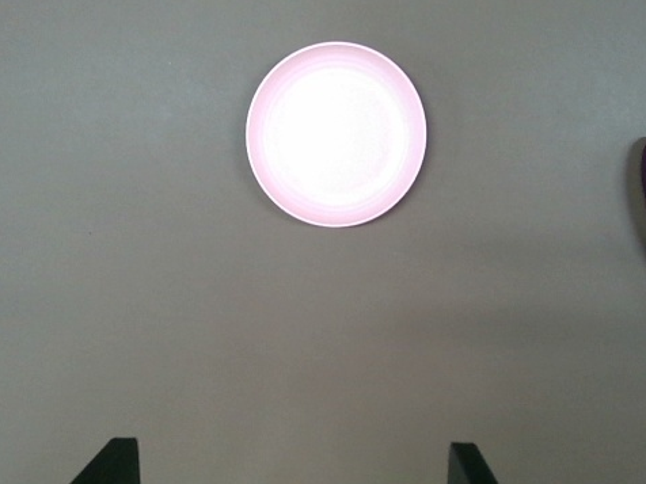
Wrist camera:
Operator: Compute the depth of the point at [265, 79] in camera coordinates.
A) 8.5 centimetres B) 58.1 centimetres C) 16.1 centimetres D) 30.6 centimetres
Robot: B)
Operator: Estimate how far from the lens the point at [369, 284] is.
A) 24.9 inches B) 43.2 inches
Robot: A)
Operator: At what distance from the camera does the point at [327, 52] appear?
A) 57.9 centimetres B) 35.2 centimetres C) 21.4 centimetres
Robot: A)
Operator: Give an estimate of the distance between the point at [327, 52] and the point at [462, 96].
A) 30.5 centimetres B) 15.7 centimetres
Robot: B)
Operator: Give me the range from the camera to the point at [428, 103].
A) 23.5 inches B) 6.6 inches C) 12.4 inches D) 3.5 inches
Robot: A)
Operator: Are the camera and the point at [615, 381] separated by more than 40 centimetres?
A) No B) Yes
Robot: B)
